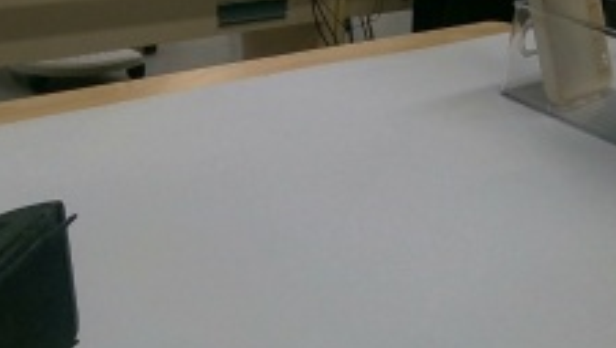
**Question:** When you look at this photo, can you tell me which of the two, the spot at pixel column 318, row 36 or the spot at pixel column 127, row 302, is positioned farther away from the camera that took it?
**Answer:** spot at pixel column 318, row 36

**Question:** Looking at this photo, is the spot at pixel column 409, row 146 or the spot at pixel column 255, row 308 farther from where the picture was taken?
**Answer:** spot at pixel column 409, row 146

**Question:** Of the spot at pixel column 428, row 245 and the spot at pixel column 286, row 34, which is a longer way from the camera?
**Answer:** spot at pixel column 286, row 34

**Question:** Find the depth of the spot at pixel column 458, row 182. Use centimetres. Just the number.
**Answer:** 35.1

